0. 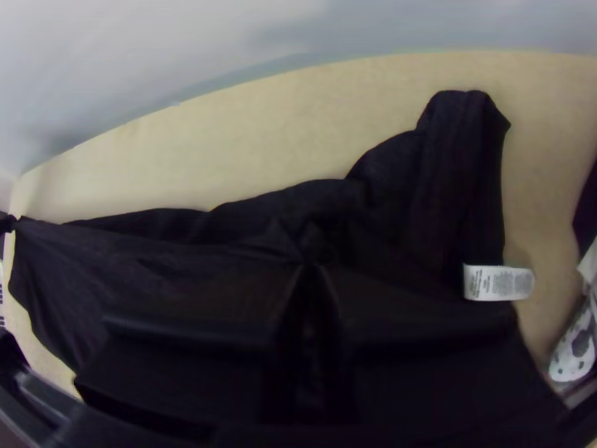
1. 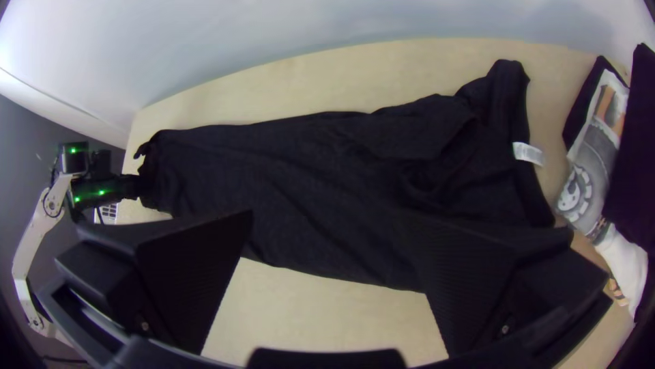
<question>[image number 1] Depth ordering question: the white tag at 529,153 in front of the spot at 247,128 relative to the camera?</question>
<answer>yes</answer>
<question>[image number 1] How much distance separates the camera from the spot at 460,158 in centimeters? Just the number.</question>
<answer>17.5</answer>
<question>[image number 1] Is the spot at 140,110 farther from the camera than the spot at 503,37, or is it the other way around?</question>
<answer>spot at 140,110</answer>
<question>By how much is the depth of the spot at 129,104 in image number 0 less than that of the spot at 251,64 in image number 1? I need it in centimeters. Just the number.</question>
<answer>11.9</answer>
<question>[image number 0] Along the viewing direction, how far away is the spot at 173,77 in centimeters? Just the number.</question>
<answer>24.2</answer>
